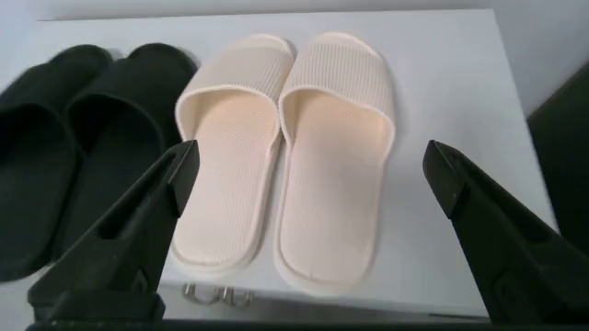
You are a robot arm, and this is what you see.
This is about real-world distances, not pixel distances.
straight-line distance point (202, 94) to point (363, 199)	205 mm
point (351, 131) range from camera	302 mm
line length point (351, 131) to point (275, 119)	78 mm
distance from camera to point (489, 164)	274 mm
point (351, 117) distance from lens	308 mm
